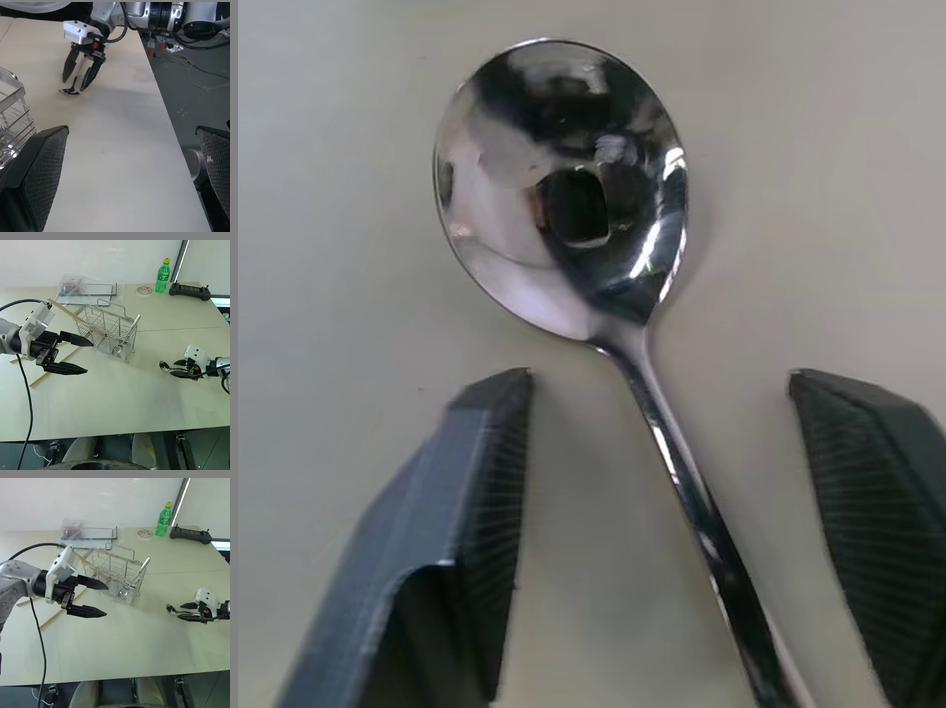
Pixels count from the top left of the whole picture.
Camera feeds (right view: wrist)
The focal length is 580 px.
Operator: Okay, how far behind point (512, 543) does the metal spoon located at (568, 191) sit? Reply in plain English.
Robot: The range offset of the metal spoon located at (568, 191) beyond point (512, 543) is 2.1 cm.
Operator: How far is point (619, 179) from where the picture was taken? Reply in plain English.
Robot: The depth of point (619, 179) is 10.5 cm.
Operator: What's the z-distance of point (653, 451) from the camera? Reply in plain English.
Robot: The distance from the camera to point (653, 451) is 10.1 cm.
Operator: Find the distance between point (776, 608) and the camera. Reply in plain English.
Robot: Relative to the camera, point (776, 608) sits at a depth of 9.1 cm.
